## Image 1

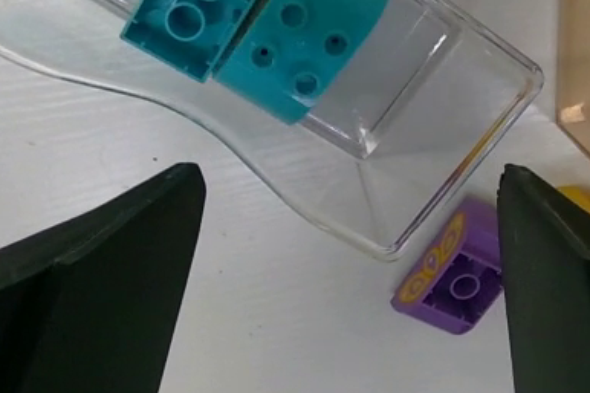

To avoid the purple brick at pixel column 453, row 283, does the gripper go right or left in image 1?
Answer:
Left
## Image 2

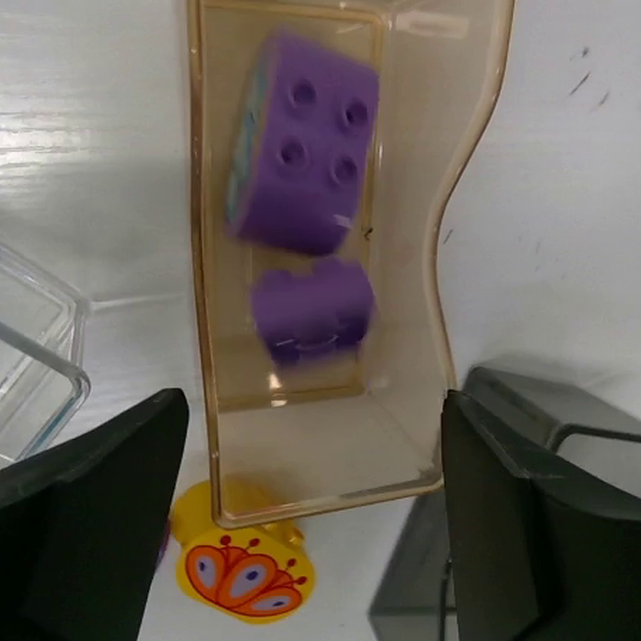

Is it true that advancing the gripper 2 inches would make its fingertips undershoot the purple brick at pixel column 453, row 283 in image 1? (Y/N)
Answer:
N
